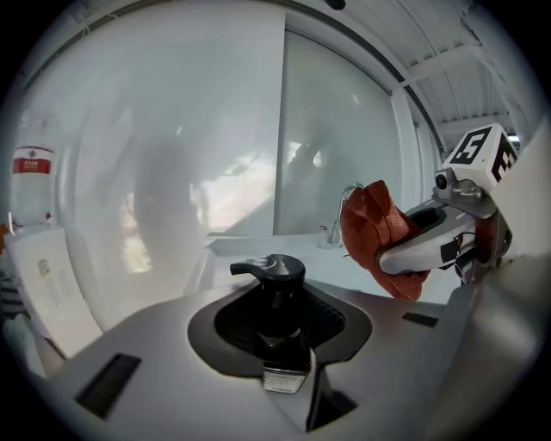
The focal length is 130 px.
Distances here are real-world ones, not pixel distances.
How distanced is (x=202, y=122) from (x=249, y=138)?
177 mm

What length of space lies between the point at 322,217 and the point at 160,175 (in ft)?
2.52

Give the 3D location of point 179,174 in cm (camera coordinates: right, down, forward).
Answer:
(-31.9, -14.4, 36.2)

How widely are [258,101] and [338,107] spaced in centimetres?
66.6

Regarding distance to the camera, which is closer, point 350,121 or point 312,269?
point 312,269

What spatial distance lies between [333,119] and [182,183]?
92.4 cm

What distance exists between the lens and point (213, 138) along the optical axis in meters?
0.38

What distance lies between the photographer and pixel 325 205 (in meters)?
0.72

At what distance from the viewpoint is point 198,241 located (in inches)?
16.01

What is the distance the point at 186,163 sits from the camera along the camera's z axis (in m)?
0.36

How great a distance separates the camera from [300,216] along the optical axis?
2.216ft

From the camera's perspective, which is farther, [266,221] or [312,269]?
[266,221]

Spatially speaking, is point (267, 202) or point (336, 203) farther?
point (336, 203)

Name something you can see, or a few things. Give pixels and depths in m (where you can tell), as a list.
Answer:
- red label (32, 165)
- dispenser (278, 296): 0.089 m
- cloth (377, 238)

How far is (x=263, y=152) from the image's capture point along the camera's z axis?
1.428 feet

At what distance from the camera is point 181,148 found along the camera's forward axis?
0.35m

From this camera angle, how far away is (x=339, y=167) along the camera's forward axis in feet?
2.39

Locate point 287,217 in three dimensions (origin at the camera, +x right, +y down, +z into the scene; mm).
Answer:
(57, -2, 653)
